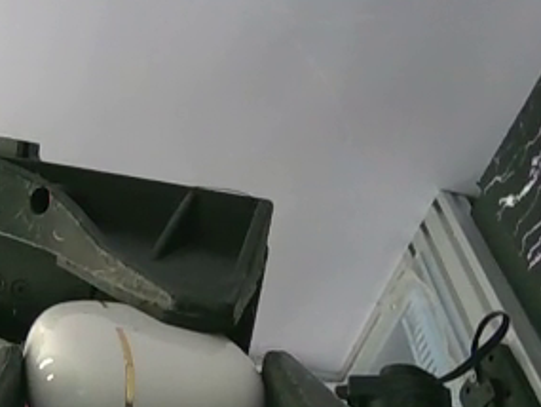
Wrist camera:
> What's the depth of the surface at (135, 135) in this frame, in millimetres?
739 millimetres
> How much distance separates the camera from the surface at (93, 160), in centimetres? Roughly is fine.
75 centimetres
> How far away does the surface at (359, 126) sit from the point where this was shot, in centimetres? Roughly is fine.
76 centimetres
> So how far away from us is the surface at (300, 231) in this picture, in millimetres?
824 millimetres
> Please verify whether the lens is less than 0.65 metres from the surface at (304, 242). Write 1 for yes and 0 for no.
0
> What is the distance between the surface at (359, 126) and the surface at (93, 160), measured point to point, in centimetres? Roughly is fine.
27 centimetres
